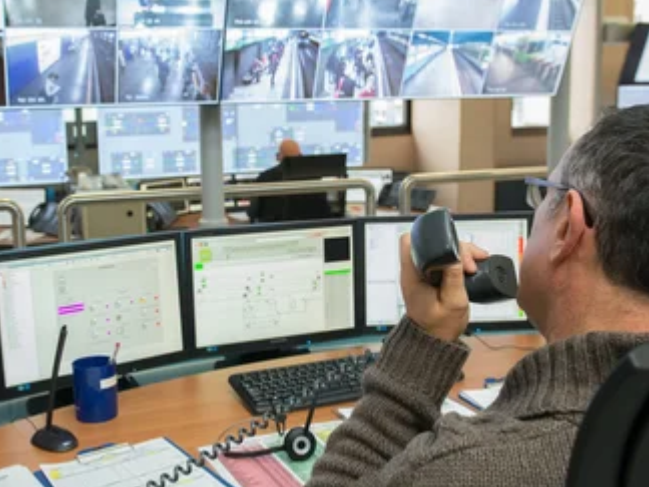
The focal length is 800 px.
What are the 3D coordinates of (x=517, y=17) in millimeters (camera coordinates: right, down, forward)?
(657, -776, 2777)

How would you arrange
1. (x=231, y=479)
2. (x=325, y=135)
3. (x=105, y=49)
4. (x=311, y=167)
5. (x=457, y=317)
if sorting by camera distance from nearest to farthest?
(x=457, y=317) → (x=231, y=479) → (x=105, y=49) → (x=311, y=167) → (x=325, y=135)

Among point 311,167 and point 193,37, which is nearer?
point 193,37

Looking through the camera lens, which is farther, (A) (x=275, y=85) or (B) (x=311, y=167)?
(B) (x=311, y=167)

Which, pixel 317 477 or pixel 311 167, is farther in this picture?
pixel 311 167

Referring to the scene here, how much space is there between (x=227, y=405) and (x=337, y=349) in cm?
46

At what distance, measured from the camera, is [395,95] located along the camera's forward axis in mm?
2679

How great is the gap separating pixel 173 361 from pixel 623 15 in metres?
6.86

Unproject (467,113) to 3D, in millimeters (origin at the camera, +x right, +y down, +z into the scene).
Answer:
(1238, -1137, 7057)

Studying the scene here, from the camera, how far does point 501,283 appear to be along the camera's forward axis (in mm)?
1222

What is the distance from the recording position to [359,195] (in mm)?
5548

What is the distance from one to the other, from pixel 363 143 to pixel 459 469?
4.78 meters

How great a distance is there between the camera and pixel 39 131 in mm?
4502

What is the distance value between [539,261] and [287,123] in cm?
431

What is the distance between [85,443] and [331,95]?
1442 mm

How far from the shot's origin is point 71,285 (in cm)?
167

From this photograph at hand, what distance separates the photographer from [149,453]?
1.46 metres

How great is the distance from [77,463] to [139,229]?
7.24 feet

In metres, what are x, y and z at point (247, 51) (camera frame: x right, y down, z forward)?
(-0.23, -0.58, 2.39)

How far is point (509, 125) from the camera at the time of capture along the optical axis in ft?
25.5

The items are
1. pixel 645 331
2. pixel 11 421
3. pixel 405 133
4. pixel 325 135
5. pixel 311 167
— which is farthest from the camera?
pixel 405 133

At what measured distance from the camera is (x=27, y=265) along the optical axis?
1603mm

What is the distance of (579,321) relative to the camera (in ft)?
3.23
